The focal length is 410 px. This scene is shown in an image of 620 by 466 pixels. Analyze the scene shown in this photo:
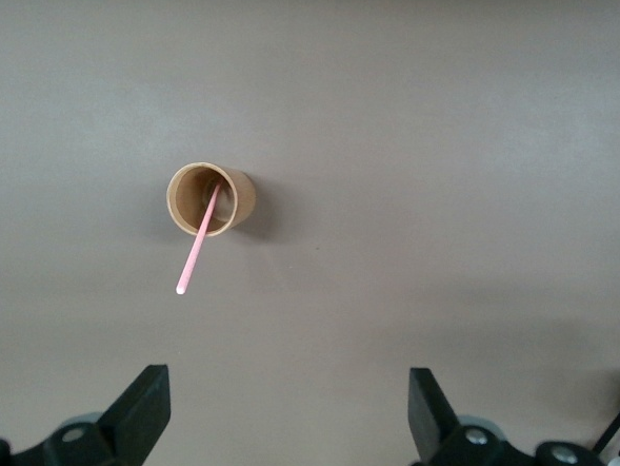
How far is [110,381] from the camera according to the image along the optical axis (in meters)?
0.620

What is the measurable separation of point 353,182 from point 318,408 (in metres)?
0.342

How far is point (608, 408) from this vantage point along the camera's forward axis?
0.607 m

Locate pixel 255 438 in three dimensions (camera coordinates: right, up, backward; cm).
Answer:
(-8.3, -31.3, -62.6)

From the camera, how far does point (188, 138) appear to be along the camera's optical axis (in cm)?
57.3

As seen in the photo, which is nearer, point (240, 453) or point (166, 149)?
point (166, 149)

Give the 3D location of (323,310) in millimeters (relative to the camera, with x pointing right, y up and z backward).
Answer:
(21, -113, -599)

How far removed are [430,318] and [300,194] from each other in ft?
0.864

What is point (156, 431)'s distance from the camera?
0.452 ft

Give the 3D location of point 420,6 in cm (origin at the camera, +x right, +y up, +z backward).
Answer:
(15.1, 30.8, -54.4)

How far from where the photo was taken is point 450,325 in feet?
1.960

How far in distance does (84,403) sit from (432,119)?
663 millimetres

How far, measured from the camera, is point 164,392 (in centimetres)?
14.9

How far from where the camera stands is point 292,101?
1.848ft

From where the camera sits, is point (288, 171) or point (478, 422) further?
point (478, 422)

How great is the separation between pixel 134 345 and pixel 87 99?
359mm

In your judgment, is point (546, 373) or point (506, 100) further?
point (546, 373)

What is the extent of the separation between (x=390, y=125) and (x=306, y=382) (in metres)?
0.394

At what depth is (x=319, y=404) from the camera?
0.617m

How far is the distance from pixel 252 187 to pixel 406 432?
437mm

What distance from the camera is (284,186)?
57.8cm
